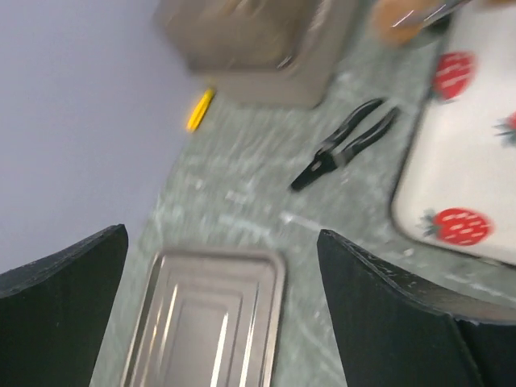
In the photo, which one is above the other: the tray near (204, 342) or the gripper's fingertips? The gripper's fingertips appear above the tray near (204, 342) in the photo.
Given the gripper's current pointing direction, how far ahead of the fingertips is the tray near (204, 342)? About 6.7 centimetres.
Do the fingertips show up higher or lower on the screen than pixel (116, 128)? In the photo, the fingertips appear lower than pixel (116, 128).
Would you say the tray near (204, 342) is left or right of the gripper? The tray near (204, 342)? left.
